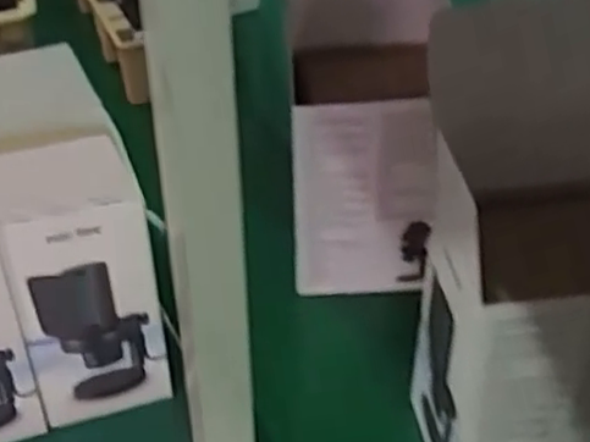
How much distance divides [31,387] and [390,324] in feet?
1.302

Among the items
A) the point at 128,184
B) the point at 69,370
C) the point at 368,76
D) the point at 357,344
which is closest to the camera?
the point at 128,184

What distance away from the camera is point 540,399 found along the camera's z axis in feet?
2.076

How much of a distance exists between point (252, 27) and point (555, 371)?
89.8cm

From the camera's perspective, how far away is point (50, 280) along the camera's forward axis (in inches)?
25.74

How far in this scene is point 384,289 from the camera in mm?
908

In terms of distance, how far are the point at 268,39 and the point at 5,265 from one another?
2.501 feet

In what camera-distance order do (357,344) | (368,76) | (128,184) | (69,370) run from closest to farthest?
(128,184), (69,370), (368,76), (357,344)

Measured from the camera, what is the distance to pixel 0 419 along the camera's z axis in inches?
28.26

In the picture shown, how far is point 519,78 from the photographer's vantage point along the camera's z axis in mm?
751

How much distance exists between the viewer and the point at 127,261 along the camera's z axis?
0.670 m

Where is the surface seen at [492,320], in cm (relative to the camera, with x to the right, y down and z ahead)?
(12.7, 6.4, 57.4)

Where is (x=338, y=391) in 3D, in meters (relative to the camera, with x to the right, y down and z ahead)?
(0.048, 0.194, 0.992)

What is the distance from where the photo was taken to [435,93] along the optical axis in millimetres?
742

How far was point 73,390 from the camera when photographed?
29.08 inches

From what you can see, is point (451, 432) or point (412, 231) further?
point (412, 231)

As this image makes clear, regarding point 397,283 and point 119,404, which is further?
point 397,283

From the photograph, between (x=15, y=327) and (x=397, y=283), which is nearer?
(x=15, y=327)

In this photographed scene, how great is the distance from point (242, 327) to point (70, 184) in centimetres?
37.1

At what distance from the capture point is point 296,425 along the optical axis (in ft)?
3.352

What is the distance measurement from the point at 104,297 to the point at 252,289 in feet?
0.834

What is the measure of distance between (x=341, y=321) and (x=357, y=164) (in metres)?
0.214

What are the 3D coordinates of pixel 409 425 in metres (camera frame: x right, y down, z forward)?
(0.129, 0.233, 1.005)
